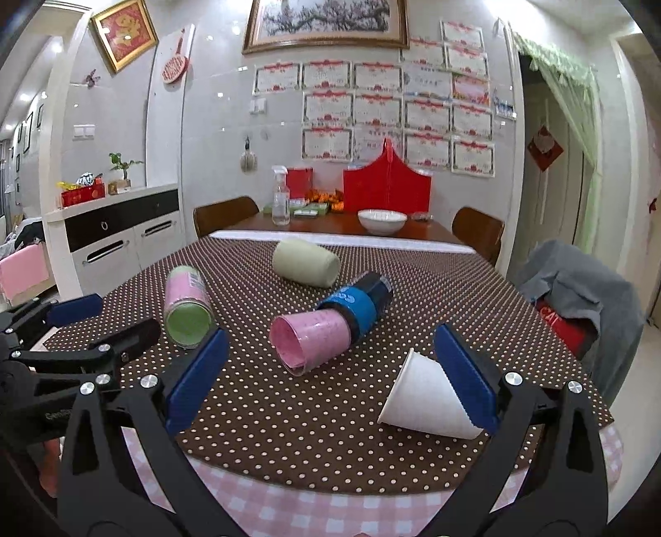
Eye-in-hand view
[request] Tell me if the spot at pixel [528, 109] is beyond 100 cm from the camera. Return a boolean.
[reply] True
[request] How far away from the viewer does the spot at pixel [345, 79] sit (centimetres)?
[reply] It's roughly 115.2 cm from the lens.
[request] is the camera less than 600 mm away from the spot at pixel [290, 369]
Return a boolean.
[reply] True
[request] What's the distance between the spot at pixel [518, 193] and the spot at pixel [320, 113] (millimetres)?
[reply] 1263 mm or so.
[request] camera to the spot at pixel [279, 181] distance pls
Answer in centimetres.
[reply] That's 90.3 cm.
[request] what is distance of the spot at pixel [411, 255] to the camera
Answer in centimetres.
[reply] That's 64.2 cm.
